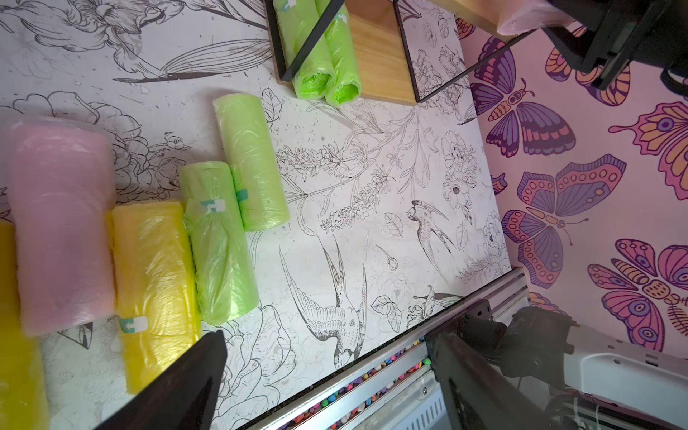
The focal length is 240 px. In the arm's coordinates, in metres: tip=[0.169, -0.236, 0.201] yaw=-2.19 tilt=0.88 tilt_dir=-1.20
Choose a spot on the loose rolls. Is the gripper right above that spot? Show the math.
Loose rolls: at (219, 242)
Where the gripper would land: (241, 306)
Offset right in the picture ≈ -0.024 m
Offset up in the picture ≈ 0.051 m
Picture right, in the arm's axes = (cos(yaw), sin(yaw)) = (cos(-2.19), sin(-2.19)) = (-0.580, -0.814)
Picture up, in the arm's axes = (-sin(yaw), cos(yaw)) = (0.814, -0.580)
Move = offset right · picture right + offset up · picture up = -0.024 · (-0.580, -0.814) + 0.051 · (0.814, -0.580) = (0.055, -0.010) m
Target = tip + move = (0.169, -0.236) + (0.055, -0.010) = (0.224, -0.246) m
Length of the move = √(0.055² + (-0.010)²) = 0.056 m
Lined up (within 0.02 m)? 0.056 ≥ 0.02, so no
